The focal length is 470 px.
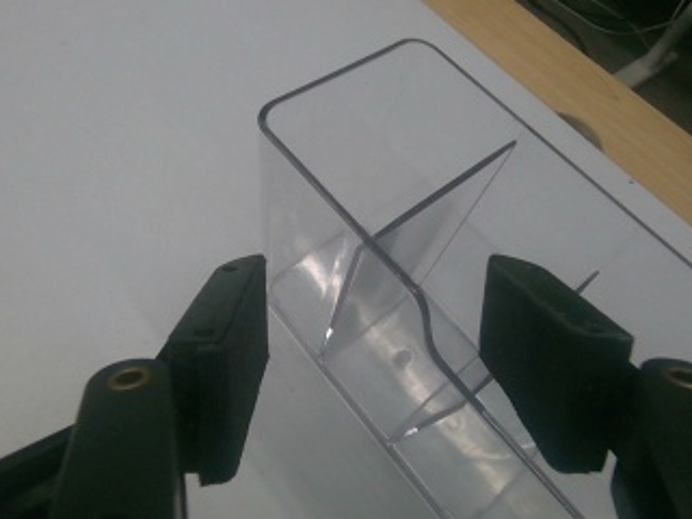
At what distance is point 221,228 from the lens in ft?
0.701

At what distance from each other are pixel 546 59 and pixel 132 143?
28.3cm

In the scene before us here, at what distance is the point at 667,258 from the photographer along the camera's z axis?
12.4cm

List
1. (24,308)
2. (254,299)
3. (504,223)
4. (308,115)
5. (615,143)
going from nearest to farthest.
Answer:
1. (254,299)
2. (308,115)
3. (504,223)
4. (24,308)
5. (615,143)

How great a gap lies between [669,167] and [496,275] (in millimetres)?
283

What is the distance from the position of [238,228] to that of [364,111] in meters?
0.097

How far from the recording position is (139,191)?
21.5 cm

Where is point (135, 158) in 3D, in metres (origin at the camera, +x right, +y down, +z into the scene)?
(-0.102, -0.049, 0.223)

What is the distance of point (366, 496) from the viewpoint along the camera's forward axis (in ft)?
0.563

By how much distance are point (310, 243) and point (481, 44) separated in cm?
26.8

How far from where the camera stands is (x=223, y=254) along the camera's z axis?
0.208 metres

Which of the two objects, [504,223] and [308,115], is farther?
[504,223]

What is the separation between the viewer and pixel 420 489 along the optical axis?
176 mm

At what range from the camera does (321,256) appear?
13.3 cm

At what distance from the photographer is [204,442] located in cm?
6.9

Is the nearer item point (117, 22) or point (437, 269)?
point (437, 269)

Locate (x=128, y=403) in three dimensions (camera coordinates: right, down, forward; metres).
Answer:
(-0.029, 0.019, 0.061)
